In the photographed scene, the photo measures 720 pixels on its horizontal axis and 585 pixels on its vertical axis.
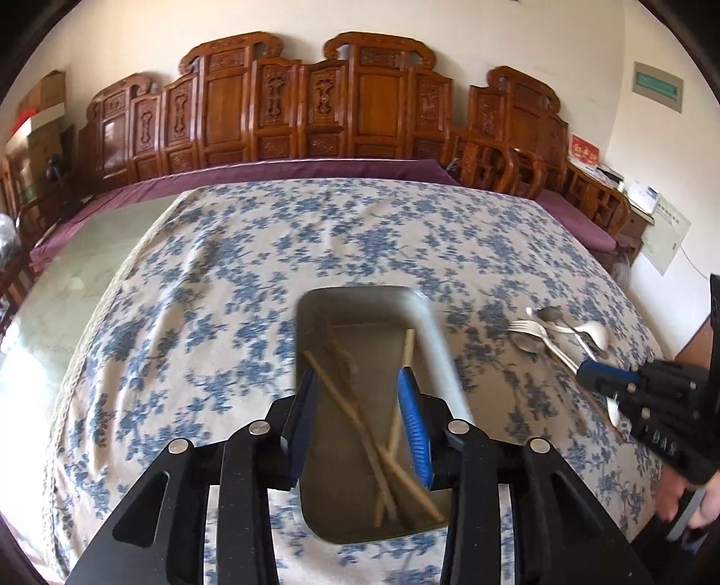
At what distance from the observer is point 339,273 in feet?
1.16

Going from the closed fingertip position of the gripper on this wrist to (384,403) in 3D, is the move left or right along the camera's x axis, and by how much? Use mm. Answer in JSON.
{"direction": "right", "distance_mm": 22}

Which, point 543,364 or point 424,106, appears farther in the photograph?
point 424,106

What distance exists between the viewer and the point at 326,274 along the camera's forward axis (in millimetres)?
351

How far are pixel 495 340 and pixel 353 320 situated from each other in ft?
0.55

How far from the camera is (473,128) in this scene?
1.08 meters

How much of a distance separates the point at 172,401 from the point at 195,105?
135.8cm

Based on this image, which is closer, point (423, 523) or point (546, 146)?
point (423, 523)

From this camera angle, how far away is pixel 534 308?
1.109 feet

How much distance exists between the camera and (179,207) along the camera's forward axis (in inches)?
18.77

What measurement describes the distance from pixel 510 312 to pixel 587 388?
19.1 cm

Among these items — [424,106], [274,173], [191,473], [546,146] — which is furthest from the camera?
[546,146]

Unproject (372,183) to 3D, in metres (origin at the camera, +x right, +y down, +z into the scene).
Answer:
(0.030, -0.280, 0.590)

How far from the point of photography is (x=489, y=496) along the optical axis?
4.9 cm

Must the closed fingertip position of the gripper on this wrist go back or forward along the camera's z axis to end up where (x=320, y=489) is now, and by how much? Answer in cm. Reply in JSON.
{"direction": "forward", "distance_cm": 4.6}

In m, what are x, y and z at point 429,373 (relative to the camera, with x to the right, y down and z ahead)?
(0.066, 0.064, 0.252)

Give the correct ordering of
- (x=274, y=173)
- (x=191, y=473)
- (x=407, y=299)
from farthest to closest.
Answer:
(x=274, y=173) → (x=407, y=299) → (x=191, y=473)

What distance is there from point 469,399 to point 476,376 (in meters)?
0.03

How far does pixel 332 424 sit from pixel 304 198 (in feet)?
1.43

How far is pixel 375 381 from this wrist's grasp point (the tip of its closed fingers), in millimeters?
124

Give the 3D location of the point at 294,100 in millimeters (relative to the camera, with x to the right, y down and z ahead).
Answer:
(-288, -906, 948)

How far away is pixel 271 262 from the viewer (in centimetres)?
36.0

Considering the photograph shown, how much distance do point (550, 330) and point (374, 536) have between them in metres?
0.33

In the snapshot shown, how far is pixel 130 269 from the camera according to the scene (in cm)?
33.4

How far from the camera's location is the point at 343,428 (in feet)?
0.70

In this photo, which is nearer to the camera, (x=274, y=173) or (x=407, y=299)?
(x=407, y=299)

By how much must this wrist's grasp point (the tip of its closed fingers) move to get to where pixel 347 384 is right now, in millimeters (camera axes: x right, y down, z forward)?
(-11, 37, 114)
